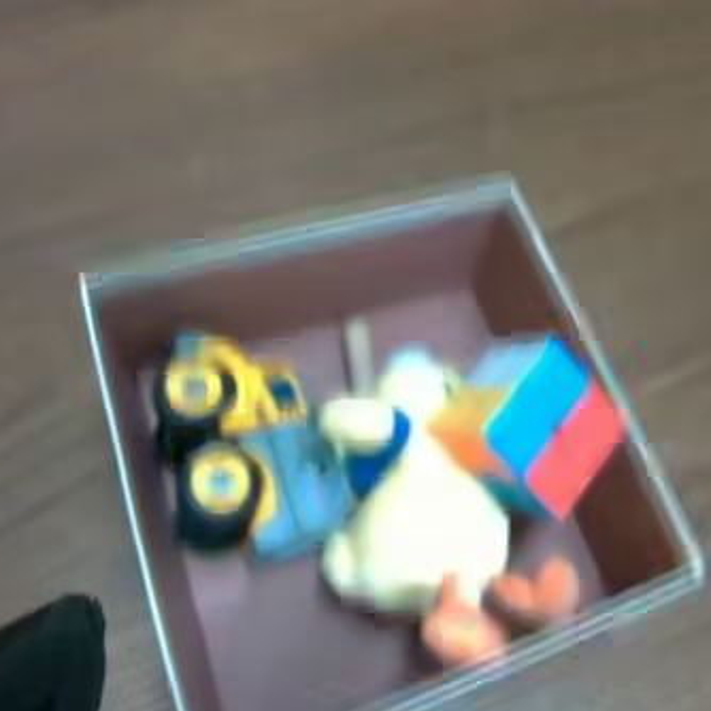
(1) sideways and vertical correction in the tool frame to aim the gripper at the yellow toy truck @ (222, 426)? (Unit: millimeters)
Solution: 91 millimeters left and 69 millimeters down
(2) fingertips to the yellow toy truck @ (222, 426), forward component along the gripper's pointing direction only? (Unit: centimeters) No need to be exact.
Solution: 18 centimeters
